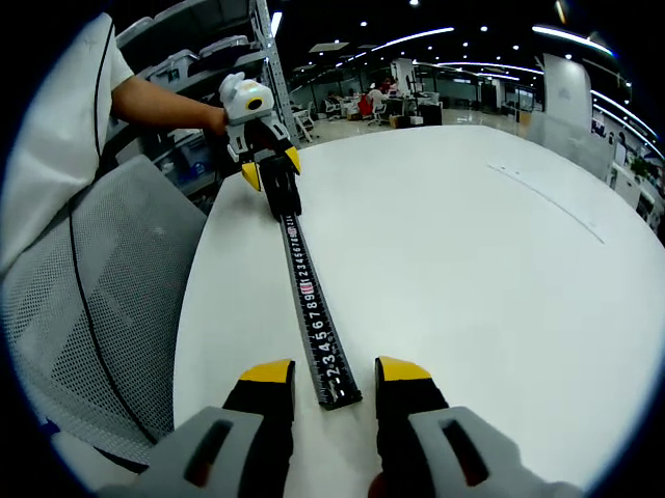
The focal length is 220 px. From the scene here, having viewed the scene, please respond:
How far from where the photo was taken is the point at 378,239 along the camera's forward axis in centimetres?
23.8

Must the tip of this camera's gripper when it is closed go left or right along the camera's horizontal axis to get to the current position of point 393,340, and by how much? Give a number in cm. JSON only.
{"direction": "right", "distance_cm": 3.8}

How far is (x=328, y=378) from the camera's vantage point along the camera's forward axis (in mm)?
122

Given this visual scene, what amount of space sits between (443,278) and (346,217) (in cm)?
14.9

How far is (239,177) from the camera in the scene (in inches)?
21.54

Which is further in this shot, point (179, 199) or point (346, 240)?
point (179, 199)

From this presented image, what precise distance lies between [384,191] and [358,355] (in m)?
0.25

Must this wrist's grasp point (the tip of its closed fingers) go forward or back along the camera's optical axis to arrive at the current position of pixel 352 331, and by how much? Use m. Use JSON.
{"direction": "forward", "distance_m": 0.036}

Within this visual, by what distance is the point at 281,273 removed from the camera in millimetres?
224

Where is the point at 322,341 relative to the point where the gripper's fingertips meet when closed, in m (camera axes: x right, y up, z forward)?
(-0.014, 0.001, 0.020)

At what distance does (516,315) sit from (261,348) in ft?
0.71

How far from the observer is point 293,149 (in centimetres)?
33.1

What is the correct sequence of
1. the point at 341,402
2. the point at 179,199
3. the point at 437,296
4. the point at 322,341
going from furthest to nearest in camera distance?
the point at 179,199 > the point at 437,296 > the point at 322,341 > the point at 341,402

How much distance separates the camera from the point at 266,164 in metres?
0.28

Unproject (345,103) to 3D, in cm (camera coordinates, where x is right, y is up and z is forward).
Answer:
(22.8, 385.8, 458.6)

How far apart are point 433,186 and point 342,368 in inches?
11.82

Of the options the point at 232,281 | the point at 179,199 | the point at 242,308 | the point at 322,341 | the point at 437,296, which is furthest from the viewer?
the point at 179,199

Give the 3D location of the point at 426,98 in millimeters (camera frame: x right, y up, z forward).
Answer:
(2070, 3631, 3779)

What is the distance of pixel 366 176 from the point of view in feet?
1.23

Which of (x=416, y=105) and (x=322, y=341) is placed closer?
(x=322, y=341)

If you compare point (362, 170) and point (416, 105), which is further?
point (416, 105)

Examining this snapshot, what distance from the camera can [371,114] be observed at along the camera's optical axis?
422.5cm

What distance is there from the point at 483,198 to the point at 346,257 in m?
0.23

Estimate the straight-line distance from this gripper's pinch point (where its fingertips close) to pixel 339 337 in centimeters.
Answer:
3.4

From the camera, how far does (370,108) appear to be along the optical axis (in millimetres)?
4148

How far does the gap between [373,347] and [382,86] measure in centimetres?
555.6

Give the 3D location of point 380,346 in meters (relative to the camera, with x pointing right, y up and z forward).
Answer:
(0.032, -0.066, 0.148)
